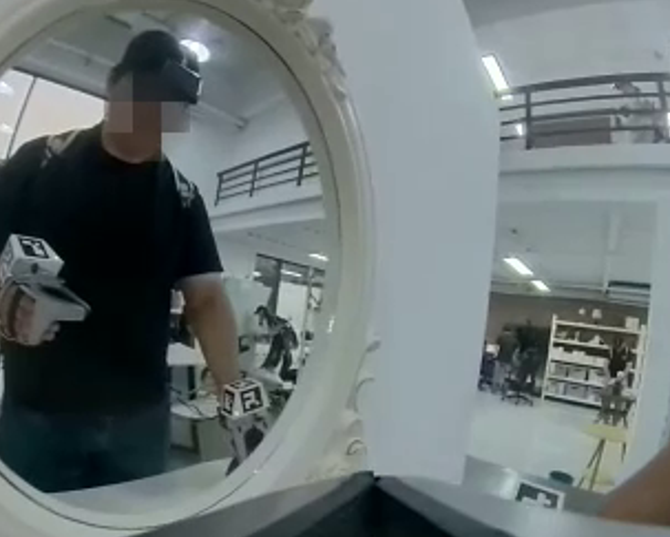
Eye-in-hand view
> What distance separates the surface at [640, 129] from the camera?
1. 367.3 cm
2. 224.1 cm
2
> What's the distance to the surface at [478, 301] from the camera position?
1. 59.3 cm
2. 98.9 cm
2
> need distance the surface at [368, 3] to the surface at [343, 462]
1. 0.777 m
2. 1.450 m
1
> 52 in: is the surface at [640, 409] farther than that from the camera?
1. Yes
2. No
1
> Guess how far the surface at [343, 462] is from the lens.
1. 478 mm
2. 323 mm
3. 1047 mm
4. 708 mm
1
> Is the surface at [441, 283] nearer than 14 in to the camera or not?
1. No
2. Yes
1
